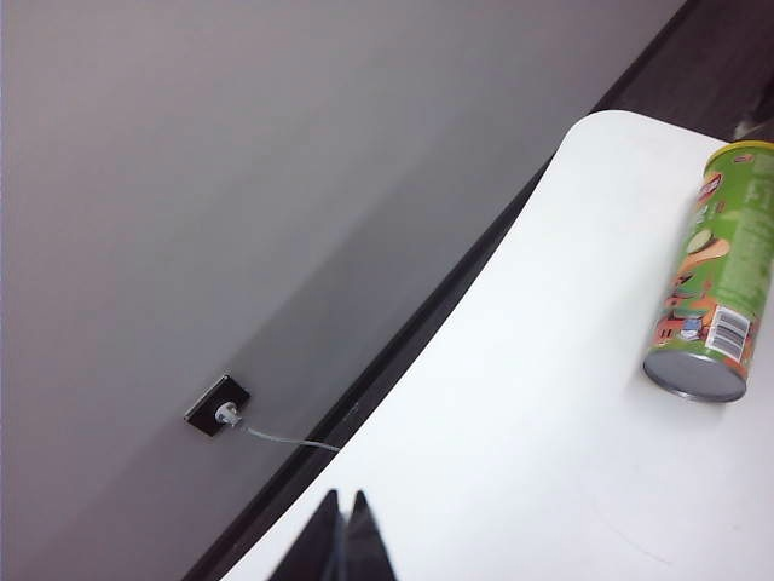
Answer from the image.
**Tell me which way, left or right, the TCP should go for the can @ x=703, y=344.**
right

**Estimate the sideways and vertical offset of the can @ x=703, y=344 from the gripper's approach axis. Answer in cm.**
21.3 to the right, 13.2 down

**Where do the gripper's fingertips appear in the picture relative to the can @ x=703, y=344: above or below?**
below

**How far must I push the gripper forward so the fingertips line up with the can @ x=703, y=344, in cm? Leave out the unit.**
24.6

